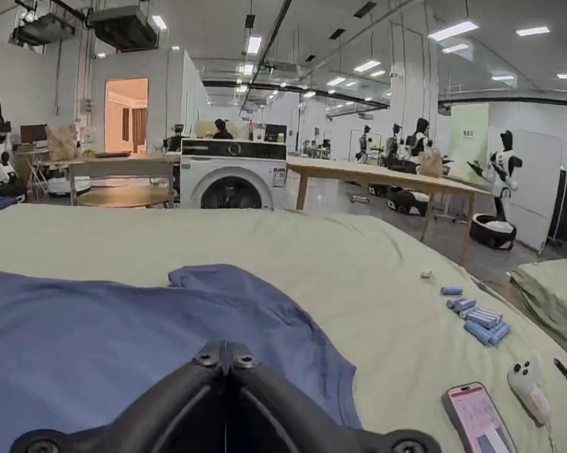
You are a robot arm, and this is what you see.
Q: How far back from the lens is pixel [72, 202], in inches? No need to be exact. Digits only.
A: 58
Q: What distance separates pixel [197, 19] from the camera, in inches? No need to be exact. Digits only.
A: 254
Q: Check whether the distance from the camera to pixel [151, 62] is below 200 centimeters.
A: No
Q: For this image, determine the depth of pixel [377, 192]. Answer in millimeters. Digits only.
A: 5233
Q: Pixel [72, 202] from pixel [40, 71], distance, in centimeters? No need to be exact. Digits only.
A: 520
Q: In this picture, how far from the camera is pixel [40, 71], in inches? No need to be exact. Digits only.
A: 131
